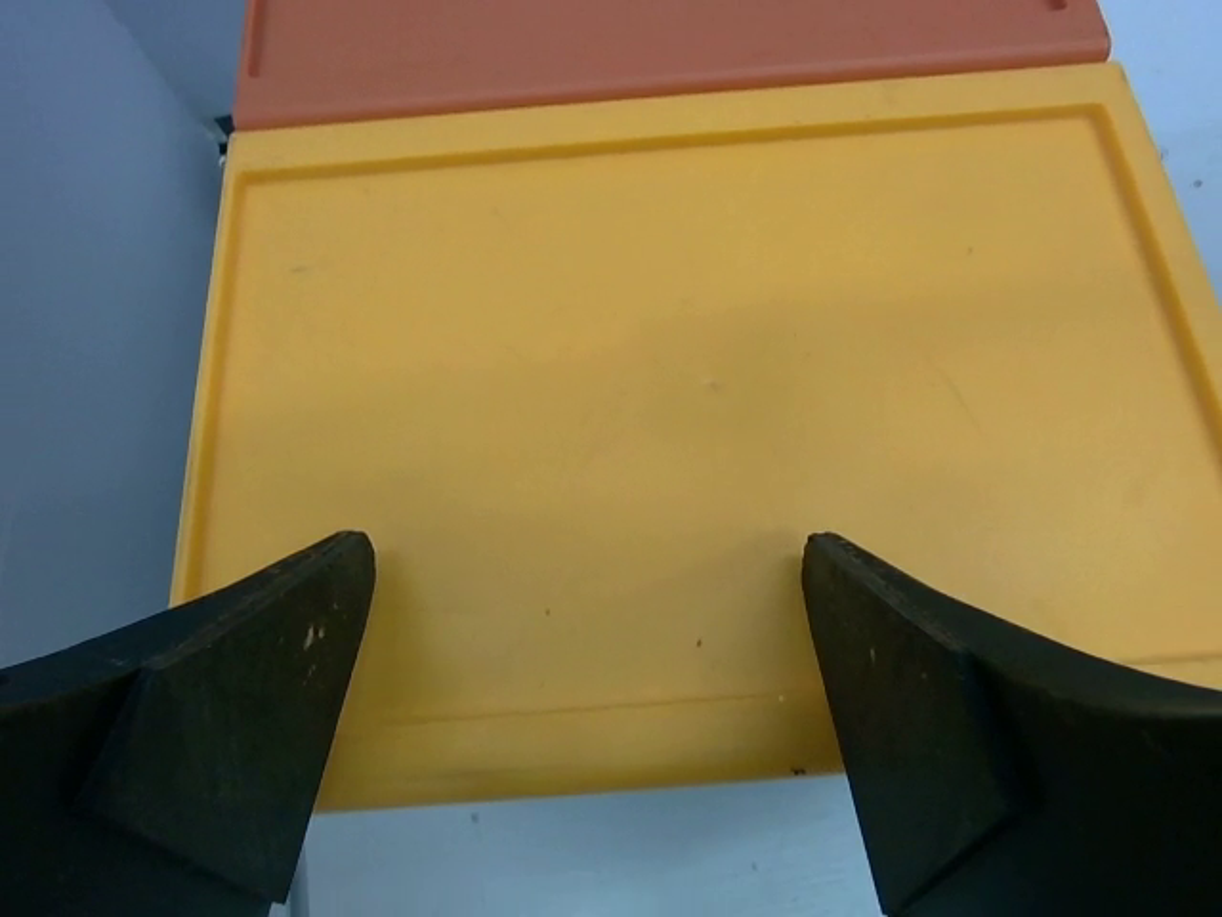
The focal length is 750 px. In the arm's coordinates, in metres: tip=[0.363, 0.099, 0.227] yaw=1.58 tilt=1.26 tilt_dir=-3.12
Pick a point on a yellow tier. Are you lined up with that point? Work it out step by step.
Yellow tier: pixel (669, 440)
Spot straight below the gripper: (590, 560)
Error right in the picture ≈ 0.017 m
Error up in the picture ≈ 0.027 m
Picture right, in the arm's axes = (cos(yaw), sin(yaw)) = (cos(1.58), sin(1.58)) = (-0.009, 1.000)
Picture up, in the arm's axes = (-sin(yaw), cos(yaw)) = (-1.000, -0.009)
Move = error right · picture right + error up · picture up = 0.017 · (-0.009, 1.000) + 0.027 · (-1.000, -0.009) = (-0.027, 0.017) m
New position = tip + move = (0.363, 0.099) + (-0.027, 0.017) = (0.336, 0.116) m
Length of the move = √((-0.027)² + 0.017²) = 0.032 m
Lined up (within 0.02 m)? 0.032 ≥ 0.02, so no
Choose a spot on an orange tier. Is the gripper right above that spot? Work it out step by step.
Orange tier: pixel (669, 39)
Spot straight below the gripper: (590, 560)
Error right in the picture ≈ 0.021 m
Error up in the picture ≈ 0.141 m
Picture right, in the arm's axes = (cos(yaw), sin(yaw)) = (cos(1.58), sin(1.58)) = (-0.009, 1.000)
Picture up, in the arm's axes = (-sin(yaw), cos(yaw)) = (-1.000, -0.009)
Move = error right · picture right + error up · picture up = 0.021 · (-0.009, 1.000) + 0.141 · (-1.000, -0.009) = (-0.141, 0.020) m
New position = tip + move = (0.363, 0.099) + (-0.141, 0.020) = (0.222, 0.119) m
Length of the move = √((-0.141)² + 0.020²) = 0.142 m
Lined up (within 0.02 m)? 0.142 ≥ 0.02, so no
